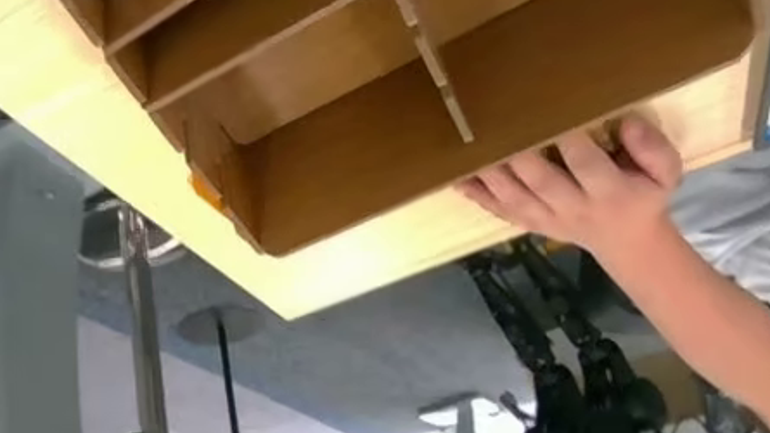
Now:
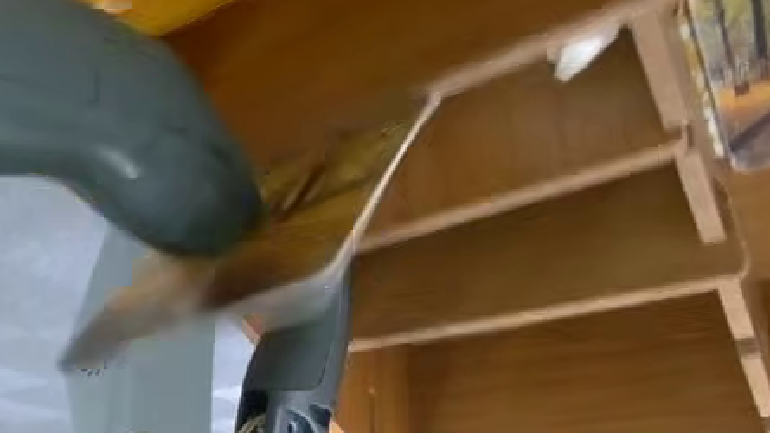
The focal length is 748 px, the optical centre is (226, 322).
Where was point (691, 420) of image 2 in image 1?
[415, 131]
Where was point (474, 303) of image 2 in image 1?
[267, 28]
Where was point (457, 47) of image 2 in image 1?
out of view
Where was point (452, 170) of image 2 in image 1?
out of view
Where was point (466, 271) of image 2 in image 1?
[260, 14]
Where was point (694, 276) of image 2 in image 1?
out of view
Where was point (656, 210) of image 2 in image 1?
out of view
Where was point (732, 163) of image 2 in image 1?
out of view
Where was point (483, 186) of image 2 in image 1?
out of view
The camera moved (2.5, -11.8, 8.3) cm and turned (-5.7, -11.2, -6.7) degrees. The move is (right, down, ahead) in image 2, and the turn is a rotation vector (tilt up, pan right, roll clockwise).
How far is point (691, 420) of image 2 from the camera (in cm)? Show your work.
In image 1: (415, 131)
Lens distortion: small
With the camera's turn undone = (415, 131) rotated by (5.7, 11.2, 6.7) degrees = (618, 66)
Shift in y = 66 - 420 = -354 px
Pixels from centre = 66 - 322 = -256 px
Depth = (focal length * move down - pixels from centre * move ahead) / shift = (748 * (-11.8) - (-256) * 8.3) / (-354) = (-8826.4 - (-2124.8)) / (-354) = -6701.6 / (-354) = 18.9 cm
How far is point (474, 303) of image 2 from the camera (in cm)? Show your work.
In image 1: (267, 28)
Lens distortion: small
With the camera's turn undone = (267, 28) rotated by (5.7, 11.2, 6.7) degrees = (465, -58)
Shift in y = -58 - 303 = -361 px
Pixels from centre = -58 - 322 = -380 px
Depth = (focal length * move down - pixels from centre * move ahead) / shift = (748 * (-11.8) - (-380) * 8.3) / (-361) = (-8826.4 - (-3154)) / (-361) = -5672.4 / (-361) = 15.7 cm
